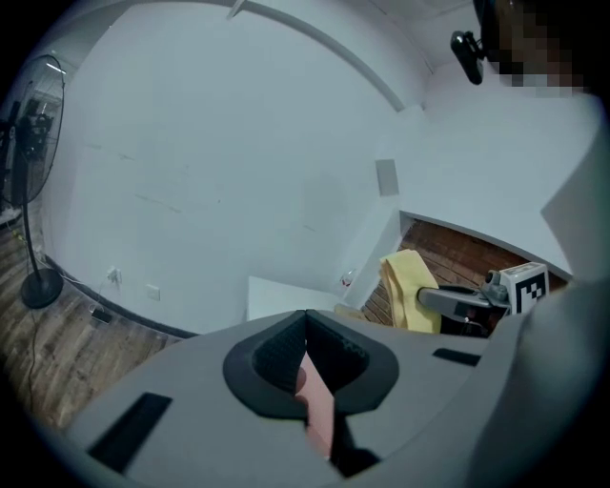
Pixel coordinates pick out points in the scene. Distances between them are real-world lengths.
(1) distance from the spot at (328,340) to the spot at (350,160)?
Solution: The segment joining the spot at (328,340) and the spot at (350,160) has a length of 87.0 cm.
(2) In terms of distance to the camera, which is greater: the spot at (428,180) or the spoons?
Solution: This photo doesn't show any spoons.
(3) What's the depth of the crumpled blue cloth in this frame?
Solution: I can't answer that: there isn't a crumpled blue cloth in the photo.
(4) Find the depth of the cloth.
Solution: The camera is separated from the cloth by 18.3 cm.
